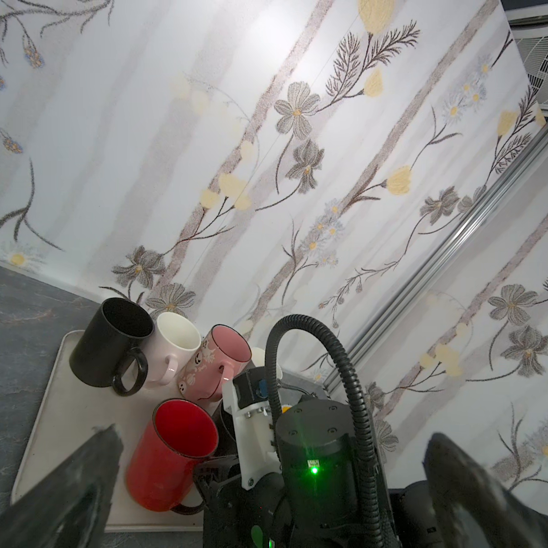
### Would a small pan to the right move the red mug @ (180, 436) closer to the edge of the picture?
yes

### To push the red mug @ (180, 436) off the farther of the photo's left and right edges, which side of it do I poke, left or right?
left

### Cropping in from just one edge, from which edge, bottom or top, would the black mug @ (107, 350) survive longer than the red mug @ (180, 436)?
bottom

